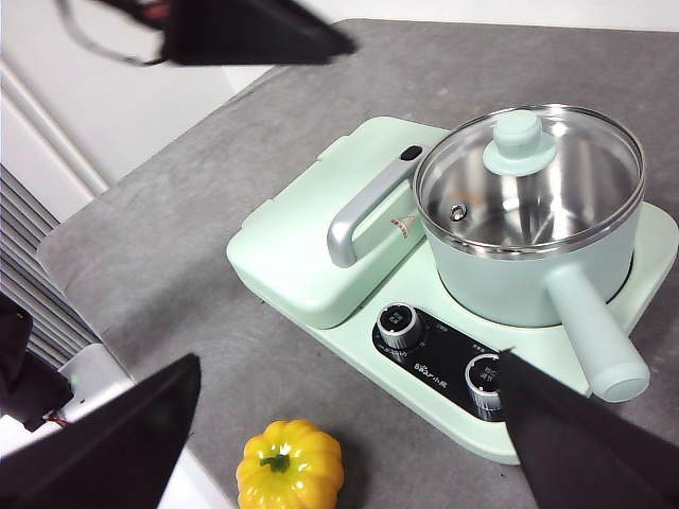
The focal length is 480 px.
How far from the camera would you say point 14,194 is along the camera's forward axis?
133.7 centimetres

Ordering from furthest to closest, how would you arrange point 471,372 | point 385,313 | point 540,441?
point 385,313 > point 471,372 > point 540,441

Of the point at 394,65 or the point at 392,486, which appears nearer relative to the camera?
the point at 392,486

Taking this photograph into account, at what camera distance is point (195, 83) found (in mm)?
1521

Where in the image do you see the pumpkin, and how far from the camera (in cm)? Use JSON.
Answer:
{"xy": [290, 464], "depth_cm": 35.9}

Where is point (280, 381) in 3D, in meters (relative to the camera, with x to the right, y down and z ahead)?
(-0.067, 0.127, 0.473)

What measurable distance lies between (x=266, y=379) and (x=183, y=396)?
1.261 feet

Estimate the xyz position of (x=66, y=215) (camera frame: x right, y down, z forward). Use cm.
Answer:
(-83.5, -11.0, 142.7)

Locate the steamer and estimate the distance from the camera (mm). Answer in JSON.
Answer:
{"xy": [532, 270], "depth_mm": 314}

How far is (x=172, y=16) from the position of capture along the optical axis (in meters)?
0.279

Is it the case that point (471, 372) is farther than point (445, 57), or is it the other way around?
point (445, 57)

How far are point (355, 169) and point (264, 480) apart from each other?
31.4 centimetres

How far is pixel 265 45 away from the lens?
0.281 meters

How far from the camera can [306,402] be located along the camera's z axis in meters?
0.448

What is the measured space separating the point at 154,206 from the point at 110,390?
1.096 ft

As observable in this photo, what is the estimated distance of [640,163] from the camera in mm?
315

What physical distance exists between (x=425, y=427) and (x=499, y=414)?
0.278ft

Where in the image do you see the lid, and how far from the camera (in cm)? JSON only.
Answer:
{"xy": [526, 175], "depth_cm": 33.5}

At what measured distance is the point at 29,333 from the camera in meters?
0.499

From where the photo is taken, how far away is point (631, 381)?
0.838 feet
